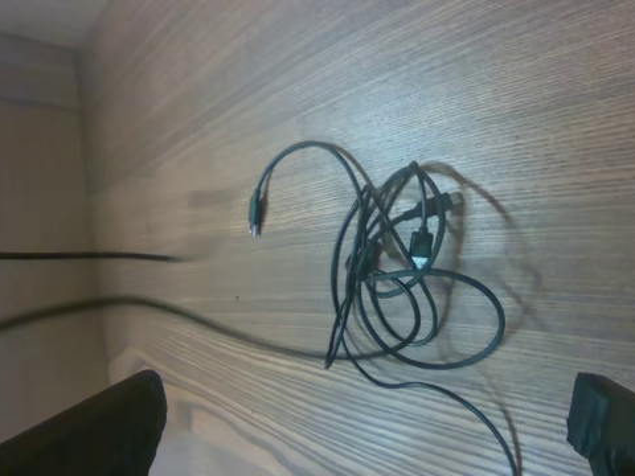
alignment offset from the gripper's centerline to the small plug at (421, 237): Right 3 cm, then down 6 cm
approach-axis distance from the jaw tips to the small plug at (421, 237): 21 cm
